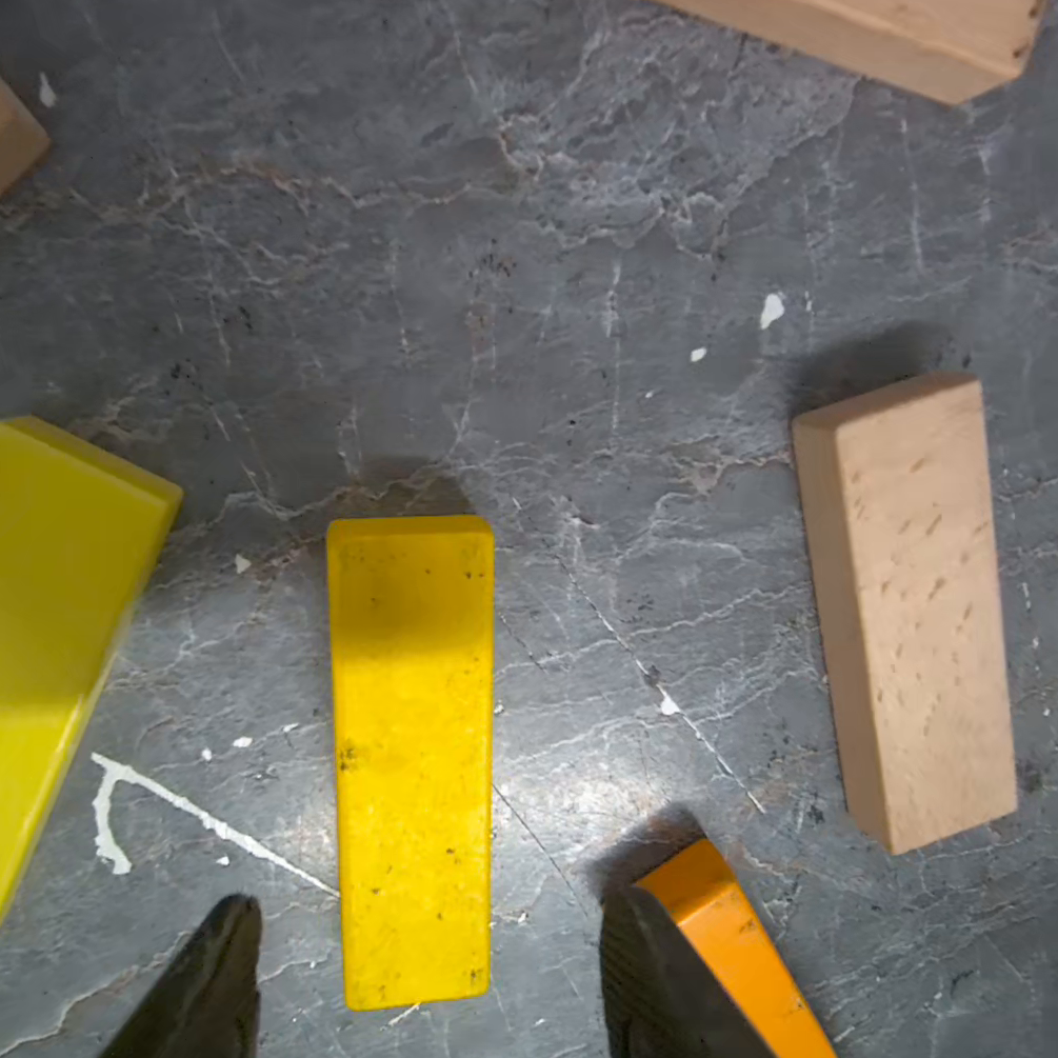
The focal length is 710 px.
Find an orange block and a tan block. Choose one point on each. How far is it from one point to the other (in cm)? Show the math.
Orange block: pixel (699, 890), depth ≈ 14.5 cm
Tan block: pixel (889, 455), depth ≈ 12.8 cm
Difference across the image ≈ 8.7 cm
Depth difference = 14.5 - 12.8 = 1.7 cm
Straight-line distance = √(difference across the image² + depth difference²) = √(8.7² + 1.7²) = 8.9 cm
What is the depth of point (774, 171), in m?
0.130
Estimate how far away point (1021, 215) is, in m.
0.138
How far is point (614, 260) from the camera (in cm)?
12.9
